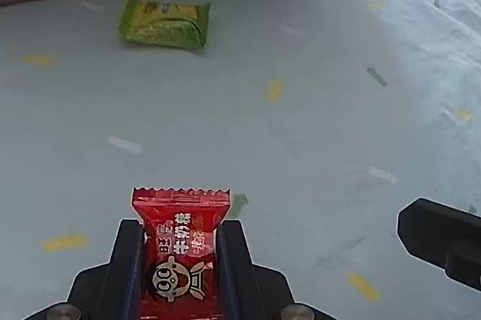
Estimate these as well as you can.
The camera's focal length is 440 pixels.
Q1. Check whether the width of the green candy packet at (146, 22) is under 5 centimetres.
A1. yes

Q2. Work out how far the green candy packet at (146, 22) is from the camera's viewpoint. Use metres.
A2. The depth is 0.209 metres.

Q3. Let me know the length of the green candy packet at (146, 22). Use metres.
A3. My estimate is 0.043 metres.

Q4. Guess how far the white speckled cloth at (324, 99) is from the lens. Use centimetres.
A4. It's 20.1 centimetres away.

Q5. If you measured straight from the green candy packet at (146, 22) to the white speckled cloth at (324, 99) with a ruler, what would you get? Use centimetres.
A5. About 9.3 centimetres.

